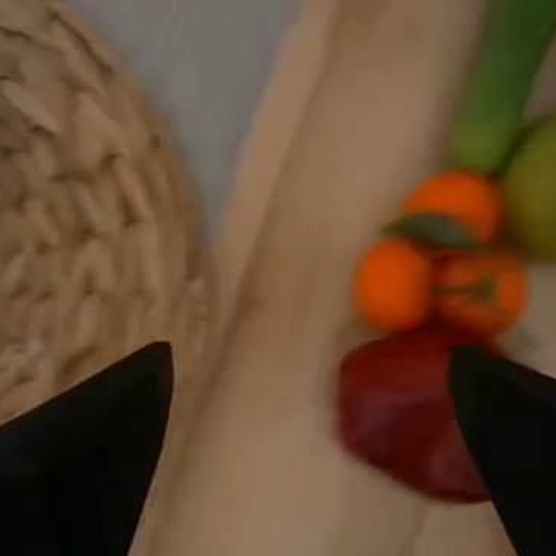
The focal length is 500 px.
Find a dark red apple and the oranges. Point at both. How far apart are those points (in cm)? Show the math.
Dark red apple: at (408, 417), depth ≈ 20.4 cm
Oranges: at (442, 269), depth ≈ 23.3 cm
Offset across the image ≈ 6.6 cm
Depth offset = 23.3 − 20.4 = 2.9 cm
Straight-line distance = √(offset across the image² + depth offset²) = √(6.6² + 2.9²) = 7.2 cm
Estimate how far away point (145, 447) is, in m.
0.090
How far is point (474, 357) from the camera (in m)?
0.097
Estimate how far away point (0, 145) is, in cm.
24.7
